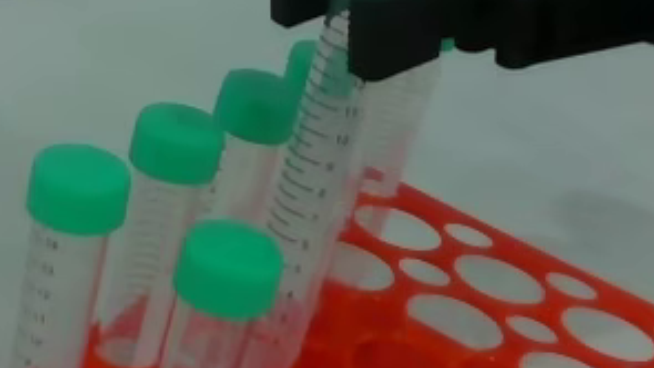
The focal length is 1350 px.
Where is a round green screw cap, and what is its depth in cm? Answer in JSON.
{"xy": [78, 185], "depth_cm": 25.9}
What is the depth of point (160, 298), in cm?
30.9
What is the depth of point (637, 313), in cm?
42.7
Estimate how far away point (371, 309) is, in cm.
38.2
